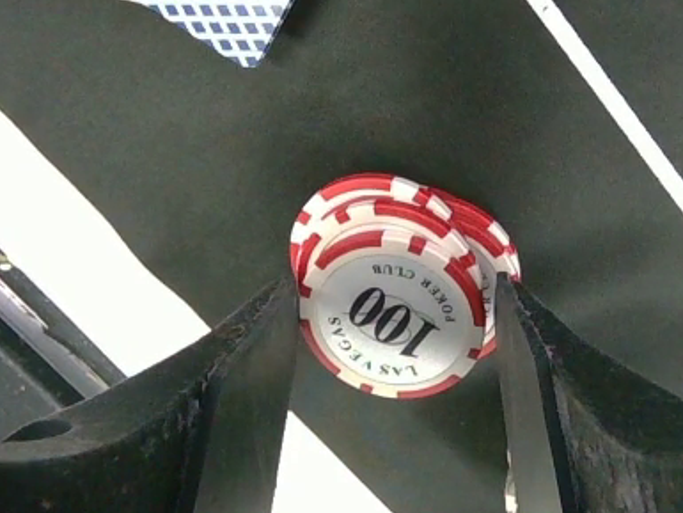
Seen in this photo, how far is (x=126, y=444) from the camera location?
0.071 metres

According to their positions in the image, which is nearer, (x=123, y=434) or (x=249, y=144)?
(x=123, y=434)

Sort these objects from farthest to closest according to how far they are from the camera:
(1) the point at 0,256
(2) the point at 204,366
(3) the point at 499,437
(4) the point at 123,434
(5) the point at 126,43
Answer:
(1) the point at 0,256 → (3) the point at 499,437 → (5) the point at 126,43 → (2) the point at 204,366 → (4) the point at 123,434

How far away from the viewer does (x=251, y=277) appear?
0.189 metres

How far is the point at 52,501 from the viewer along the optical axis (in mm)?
54

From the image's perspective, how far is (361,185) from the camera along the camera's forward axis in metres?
0.148

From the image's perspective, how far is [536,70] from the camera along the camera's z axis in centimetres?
14.3

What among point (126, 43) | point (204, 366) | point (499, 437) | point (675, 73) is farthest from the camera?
point (499, 437)

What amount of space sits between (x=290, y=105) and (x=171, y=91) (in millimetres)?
30

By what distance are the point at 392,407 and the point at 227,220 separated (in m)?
0.069

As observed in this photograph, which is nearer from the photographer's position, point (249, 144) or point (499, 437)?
point (249, 144)

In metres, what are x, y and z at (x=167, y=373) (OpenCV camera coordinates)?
(-0.023, 0.016, 0.099)

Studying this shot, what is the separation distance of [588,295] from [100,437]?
0.404 ft

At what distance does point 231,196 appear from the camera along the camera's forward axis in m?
0.179

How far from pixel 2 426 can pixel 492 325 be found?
0.583ft

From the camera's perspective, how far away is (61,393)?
23.8 centimetres

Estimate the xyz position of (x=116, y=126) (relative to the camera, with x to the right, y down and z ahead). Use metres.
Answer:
(-0.056, -0.032, 0.178)

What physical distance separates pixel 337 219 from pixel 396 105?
3.2cm

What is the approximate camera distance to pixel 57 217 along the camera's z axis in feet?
0.647

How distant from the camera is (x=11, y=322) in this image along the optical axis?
234mm

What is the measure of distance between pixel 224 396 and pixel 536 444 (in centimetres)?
4.3

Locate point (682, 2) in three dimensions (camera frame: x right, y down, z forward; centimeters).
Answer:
(6.8, -5.1, 12.8)

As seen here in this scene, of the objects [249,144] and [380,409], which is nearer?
[249,144]
